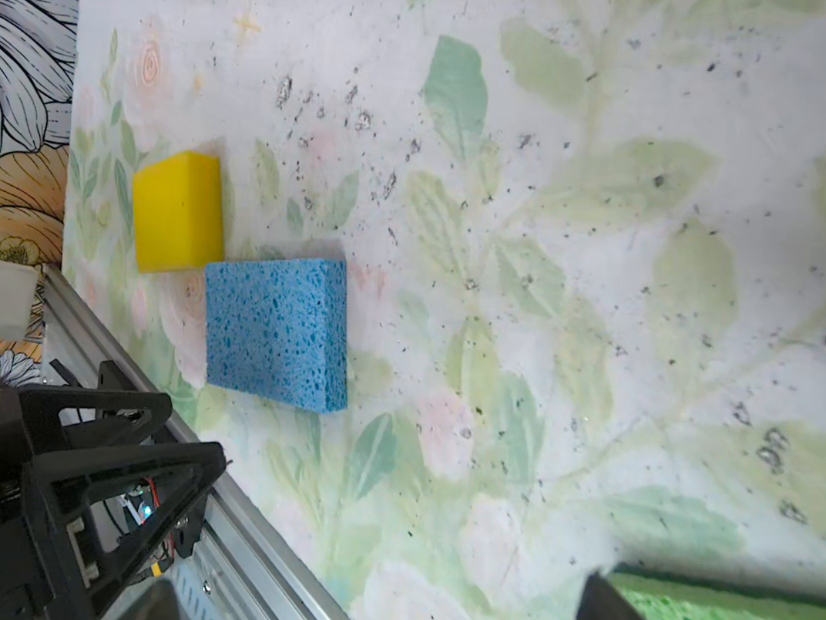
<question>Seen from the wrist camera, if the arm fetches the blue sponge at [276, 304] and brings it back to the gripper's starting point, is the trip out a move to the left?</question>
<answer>yes</answer>
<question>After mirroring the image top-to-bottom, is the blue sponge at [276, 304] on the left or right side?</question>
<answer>left</answer>
